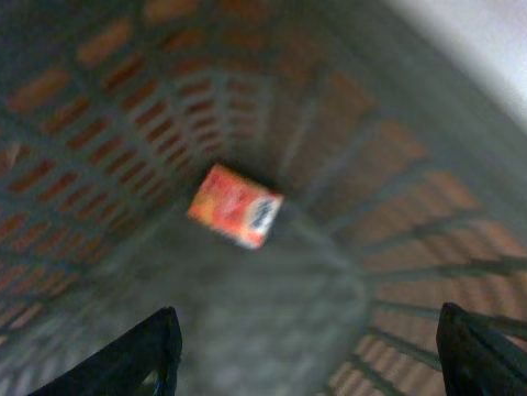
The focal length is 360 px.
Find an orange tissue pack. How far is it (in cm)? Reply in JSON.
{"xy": [234, 207], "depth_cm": 33.4}
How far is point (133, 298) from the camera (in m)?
0.331
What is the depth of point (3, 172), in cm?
16.8
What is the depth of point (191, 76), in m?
0.217
